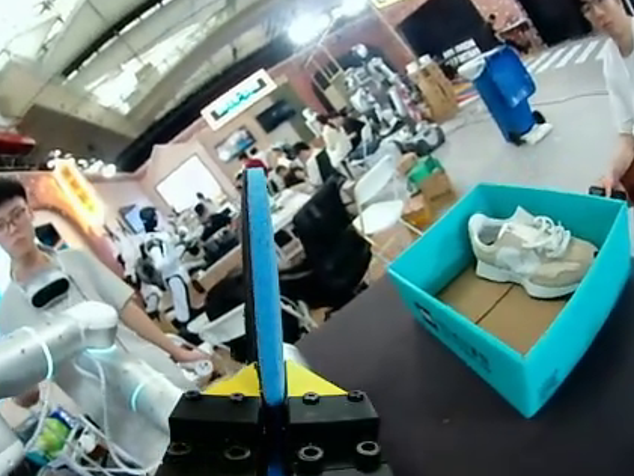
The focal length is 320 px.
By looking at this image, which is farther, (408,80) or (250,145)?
(250,145)

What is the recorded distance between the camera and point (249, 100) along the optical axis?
21.887ft

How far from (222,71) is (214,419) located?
311.61 inches

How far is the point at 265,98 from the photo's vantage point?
6.683 m

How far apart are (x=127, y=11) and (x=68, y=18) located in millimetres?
1235

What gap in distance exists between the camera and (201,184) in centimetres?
676.4

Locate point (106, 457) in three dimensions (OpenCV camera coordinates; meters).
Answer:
(-1.405, 1.541, 1.437)

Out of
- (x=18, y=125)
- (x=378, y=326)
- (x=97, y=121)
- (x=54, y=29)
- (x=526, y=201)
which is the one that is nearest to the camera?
(x=526, y=201)

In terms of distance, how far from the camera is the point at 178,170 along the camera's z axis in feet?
21.864

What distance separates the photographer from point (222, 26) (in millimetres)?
5534

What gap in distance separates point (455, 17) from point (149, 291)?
7.546 m

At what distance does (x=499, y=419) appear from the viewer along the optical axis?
1.116 feet

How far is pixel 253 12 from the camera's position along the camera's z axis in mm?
5471

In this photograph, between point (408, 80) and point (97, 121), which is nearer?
point (408, 80)

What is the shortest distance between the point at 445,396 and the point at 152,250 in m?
2.858

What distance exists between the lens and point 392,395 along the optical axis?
1.662ft

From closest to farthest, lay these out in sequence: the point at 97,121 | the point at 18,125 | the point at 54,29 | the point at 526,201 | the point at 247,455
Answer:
the point at 247,455
the point at 526,201
the point at 54,29
the point at 18,125
the point at 97,121

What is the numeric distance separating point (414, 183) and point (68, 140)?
6.742 m

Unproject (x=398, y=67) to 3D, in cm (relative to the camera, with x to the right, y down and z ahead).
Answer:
(178.3, -352.2, 577.3)

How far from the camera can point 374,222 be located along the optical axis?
6.855ft

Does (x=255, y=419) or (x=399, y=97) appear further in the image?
(x=399, y=97)

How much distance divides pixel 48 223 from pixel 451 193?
16.732 feet

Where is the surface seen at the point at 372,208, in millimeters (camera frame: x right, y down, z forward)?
(394, -206, 2207)
